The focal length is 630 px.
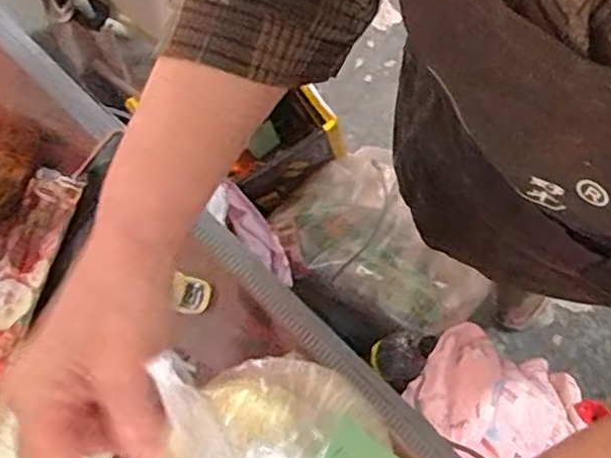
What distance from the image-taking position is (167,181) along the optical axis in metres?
0.333

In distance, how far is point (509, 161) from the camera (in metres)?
0.271

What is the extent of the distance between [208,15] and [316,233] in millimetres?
662

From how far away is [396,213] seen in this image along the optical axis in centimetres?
101.5

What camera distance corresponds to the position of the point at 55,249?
1.679 ft

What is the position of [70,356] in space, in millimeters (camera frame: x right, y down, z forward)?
(-99, 54, 303)

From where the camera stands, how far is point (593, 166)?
0.231 meters

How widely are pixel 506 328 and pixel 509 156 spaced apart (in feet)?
3.070

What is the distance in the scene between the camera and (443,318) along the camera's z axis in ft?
3.037

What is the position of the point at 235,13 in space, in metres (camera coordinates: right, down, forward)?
(-0.034, -0.110, 0.330)

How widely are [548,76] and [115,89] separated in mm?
970

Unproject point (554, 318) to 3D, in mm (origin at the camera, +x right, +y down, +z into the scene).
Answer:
(458, 166, 1112)

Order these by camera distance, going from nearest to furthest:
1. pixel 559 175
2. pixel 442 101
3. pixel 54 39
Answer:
pixel 559 175 → pixel 442 101 → pixel 54 39

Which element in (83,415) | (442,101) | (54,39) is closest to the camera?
(83,415)

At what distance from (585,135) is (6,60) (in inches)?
21.50

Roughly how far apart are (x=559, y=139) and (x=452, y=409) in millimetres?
596

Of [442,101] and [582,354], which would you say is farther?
[582,354]

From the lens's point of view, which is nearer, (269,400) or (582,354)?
(269,400)

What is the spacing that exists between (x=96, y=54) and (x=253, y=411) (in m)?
0.761

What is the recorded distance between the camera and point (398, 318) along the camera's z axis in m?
0.948

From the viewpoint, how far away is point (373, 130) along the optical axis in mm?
1252

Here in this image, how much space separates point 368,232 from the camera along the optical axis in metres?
0.997

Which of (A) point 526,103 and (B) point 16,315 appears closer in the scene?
(A) point 526,103
